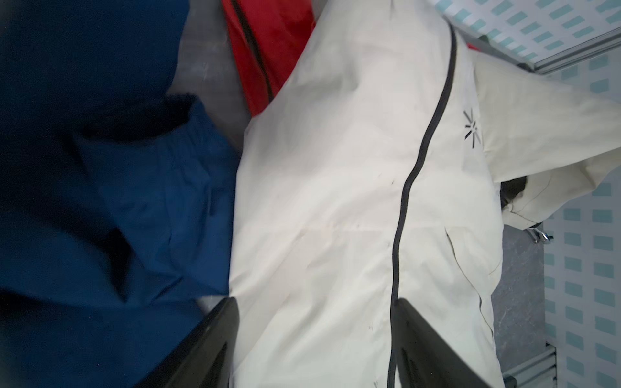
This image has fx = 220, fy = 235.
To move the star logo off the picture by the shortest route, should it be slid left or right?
right
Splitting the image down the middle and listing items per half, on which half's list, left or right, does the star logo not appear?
left
